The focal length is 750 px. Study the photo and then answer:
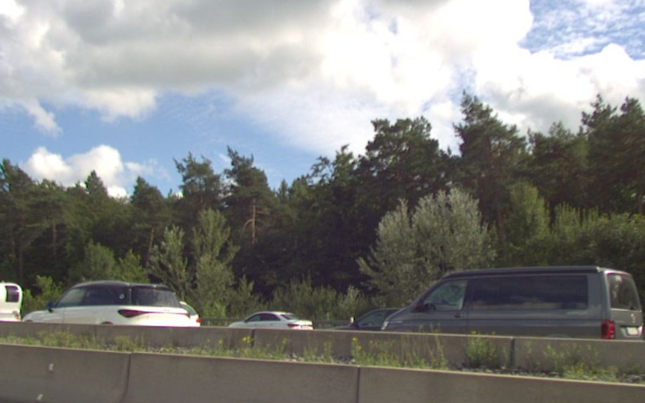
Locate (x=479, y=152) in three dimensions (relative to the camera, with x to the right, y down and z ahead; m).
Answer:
(12.62, -3.73, 62.15)

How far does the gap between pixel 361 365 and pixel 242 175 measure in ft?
220

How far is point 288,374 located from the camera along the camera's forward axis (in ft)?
24.0

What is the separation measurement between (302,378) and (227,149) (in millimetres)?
69053

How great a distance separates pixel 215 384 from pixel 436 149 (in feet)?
182

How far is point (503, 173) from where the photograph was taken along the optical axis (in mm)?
60793

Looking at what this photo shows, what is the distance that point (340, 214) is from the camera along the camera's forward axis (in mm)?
63696

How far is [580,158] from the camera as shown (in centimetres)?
5958

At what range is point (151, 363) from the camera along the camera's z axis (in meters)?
8.67

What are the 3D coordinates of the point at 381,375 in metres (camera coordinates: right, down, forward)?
(0.53, 1.54, 6.67)

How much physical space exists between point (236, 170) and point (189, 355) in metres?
67.2

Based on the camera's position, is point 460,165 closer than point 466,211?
No

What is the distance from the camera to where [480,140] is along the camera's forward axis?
211ft

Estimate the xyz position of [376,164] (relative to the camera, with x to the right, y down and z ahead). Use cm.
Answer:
(431, -287, 6198)

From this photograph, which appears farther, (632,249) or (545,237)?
(545,237)

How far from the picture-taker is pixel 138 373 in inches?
345

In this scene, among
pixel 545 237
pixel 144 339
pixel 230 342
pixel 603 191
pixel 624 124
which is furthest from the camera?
pixel 603 191

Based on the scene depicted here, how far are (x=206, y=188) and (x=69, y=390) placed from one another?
222 feet

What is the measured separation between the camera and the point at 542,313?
12.6 meters

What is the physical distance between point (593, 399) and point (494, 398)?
778mm

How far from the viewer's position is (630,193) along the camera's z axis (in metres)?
60.7

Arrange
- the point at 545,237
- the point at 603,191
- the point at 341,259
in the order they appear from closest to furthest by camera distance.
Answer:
the point at 545,237 < the point at 603,191 < the point at 341,259

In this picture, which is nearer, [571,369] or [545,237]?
[571,369]
